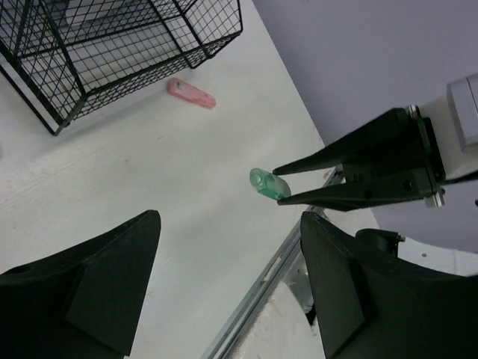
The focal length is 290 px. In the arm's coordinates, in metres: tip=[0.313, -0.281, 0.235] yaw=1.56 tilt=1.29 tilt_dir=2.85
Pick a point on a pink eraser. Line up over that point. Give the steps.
Pink eraser: at (191, 93)
Going straight down, the gripper lands at: (84, 245)
Offset right in the image ≈ 0.116 m
Offset up in the image ≈ 0.236 m
Image right, in the arm's axes = (cos(yaw), sin(yaw)) = (cos(1.56), sin(1.56)) = (0.011, 1.000)
Image up, in the arm's axes = (-sin(yaw), cos(yaw)) = (-1.000, 0.011)
Move = offset right × image right + offset up × image up = 0.116 × (0.011, 1.000) + 0.236 × (-1.000, 0.011) = (-0.235, 0.119) m
Target = tip + move = (0.313, -0.281) + (-0.235, 0.119) = (0.078, -0.162) m
Length of the move = √((-0.235)² + 0.119²) = 0.263 m
Already lined up (within 0.02 m)? 0.263 ≥ 0.02, so no
